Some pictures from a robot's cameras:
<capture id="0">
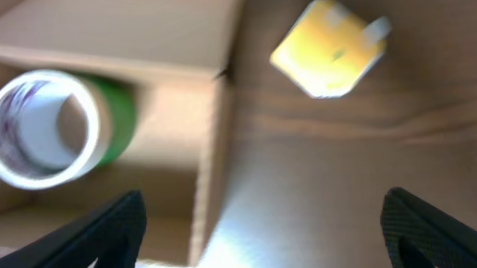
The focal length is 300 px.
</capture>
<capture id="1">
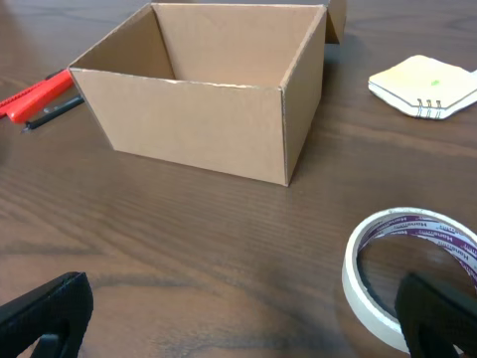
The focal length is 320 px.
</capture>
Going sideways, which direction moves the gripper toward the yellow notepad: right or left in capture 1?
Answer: right
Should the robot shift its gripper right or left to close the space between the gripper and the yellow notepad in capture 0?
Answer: right
